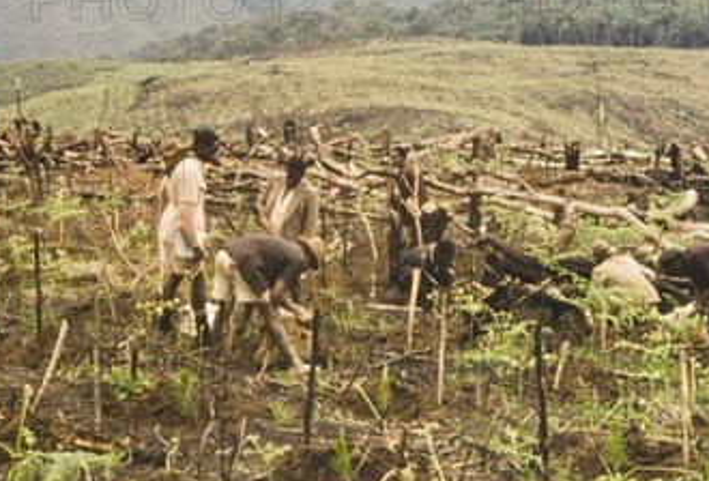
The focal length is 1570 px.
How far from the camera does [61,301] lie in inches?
488

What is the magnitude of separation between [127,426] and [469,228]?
4.63 m

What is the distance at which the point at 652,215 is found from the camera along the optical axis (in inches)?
483

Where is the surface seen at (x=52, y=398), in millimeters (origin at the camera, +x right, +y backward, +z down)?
(-1807, -9333, 947)

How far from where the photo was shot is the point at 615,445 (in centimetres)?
852

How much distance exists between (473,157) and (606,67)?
33.5m

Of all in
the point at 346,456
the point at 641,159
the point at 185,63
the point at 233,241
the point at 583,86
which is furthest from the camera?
the point at 185,63

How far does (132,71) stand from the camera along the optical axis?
5655cm

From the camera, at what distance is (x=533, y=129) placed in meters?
40.3

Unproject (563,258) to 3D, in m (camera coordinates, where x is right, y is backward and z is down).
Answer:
(1.53, -11.63, 0.13)

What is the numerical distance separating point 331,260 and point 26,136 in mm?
4206

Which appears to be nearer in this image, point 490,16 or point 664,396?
point 664,396

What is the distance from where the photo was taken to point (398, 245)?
13.5 m

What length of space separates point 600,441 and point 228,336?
2369 mm

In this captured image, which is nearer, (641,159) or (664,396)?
(664,396)

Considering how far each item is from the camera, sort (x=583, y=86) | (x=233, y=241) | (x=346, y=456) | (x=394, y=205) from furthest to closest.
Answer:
(x=583, y=86)
(x=394, y=205)
(x=233, y=241)
(x=346, y=456)

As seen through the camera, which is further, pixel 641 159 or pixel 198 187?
pixel 641 159

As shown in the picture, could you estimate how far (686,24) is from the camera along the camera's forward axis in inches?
2555

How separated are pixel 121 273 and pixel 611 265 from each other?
4690mm

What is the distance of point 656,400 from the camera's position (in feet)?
31.6

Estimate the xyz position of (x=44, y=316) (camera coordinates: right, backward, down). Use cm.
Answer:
(-230, -1157, 57)

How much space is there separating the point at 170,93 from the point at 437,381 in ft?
124

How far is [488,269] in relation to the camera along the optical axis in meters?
12.1
